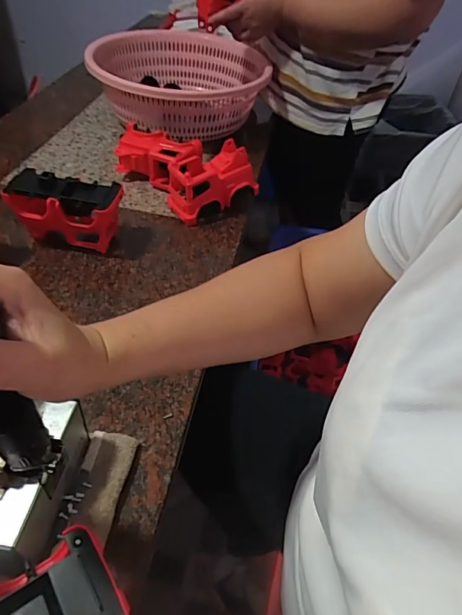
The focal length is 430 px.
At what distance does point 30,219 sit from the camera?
619 millimetres

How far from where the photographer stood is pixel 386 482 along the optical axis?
7.53 inches

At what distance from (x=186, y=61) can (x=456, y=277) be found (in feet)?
3.606

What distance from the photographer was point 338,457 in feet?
0.719

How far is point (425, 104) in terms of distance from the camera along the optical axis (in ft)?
7.195

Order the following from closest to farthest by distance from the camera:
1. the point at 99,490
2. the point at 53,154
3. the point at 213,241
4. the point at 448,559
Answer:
the point at 448,559 < the point at 99,490 < the point at 213,241 < the point at 53,154

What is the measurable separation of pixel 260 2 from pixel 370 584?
898 millimetres

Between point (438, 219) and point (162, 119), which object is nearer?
point (438, 219)

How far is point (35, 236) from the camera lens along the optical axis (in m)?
0.657

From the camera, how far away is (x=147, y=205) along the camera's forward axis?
76.2 centimetres

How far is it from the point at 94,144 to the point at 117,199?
356mm

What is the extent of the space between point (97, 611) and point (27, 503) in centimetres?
9.6

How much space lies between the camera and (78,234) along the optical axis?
626 millimetres

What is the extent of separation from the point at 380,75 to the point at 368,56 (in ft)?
0.276

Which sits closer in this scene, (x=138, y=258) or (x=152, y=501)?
(x=152, y=501)

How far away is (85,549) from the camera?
0.978 ft

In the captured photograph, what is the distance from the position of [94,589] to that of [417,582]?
0.700 ft

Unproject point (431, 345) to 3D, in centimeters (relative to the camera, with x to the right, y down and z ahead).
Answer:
(9.3, 1.7, 19.9)

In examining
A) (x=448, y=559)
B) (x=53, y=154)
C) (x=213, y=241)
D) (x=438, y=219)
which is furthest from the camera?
(x=53, y=154)

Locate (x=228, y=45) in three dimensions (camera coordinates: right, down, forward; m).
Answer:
(-0.006, -0.640, 1.043)

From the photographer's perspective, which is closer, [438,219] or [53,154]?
[438,219]

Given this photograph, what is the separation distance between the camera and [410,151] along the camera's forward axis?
196.6 cm

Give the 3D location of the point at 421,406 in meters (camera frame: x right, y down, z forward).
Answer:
(0.085, 0.044, 0.192)
